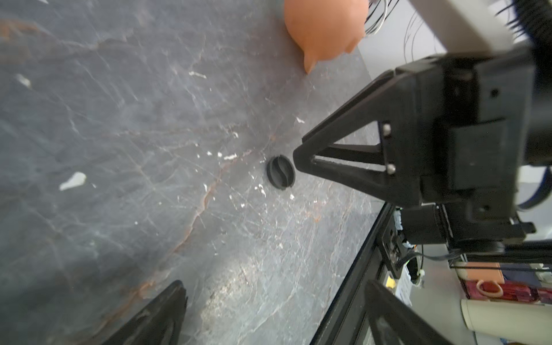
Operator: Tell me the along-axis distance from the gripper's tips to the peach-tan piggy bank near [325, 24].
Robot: 236 mm
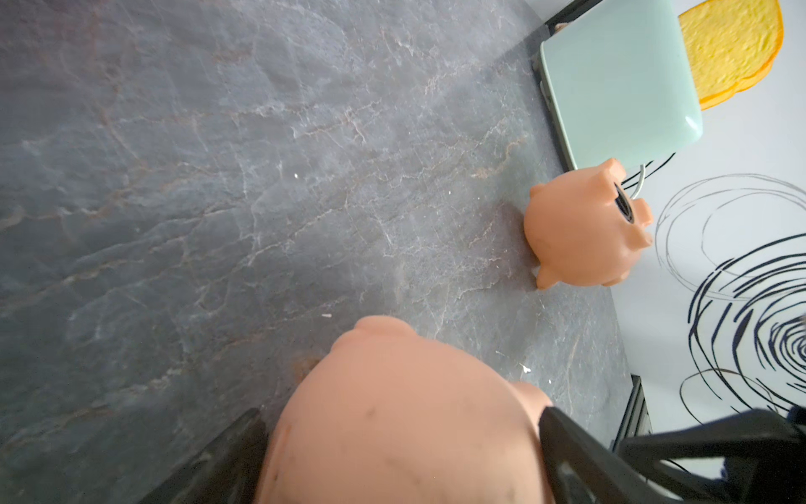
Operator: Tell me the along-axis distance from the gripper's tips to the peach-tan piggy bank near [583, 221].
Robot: 186 mm
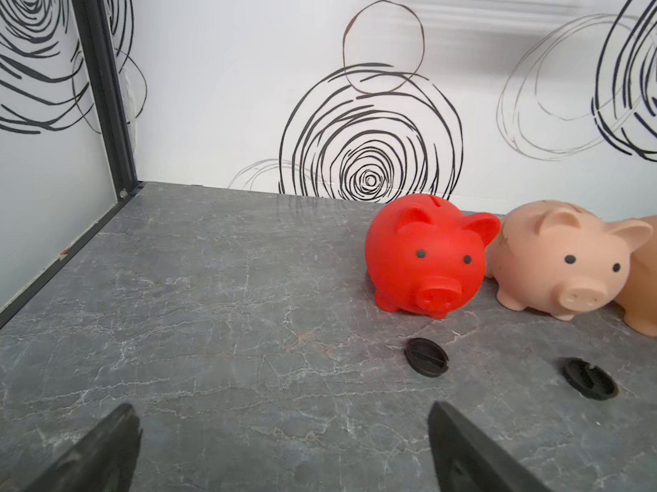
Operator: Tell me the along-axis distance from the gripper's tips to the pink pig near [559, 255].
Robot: 180 mm
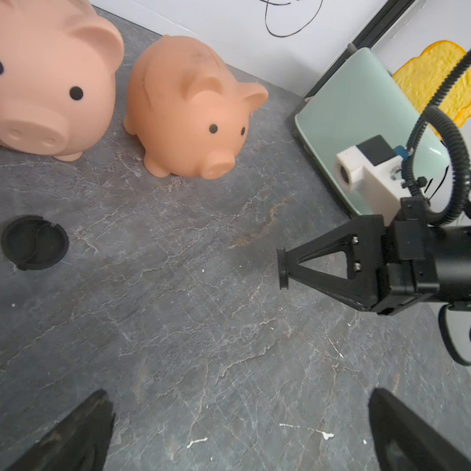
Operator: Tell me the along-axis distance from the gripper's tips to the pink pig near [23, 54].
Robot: 107 mm
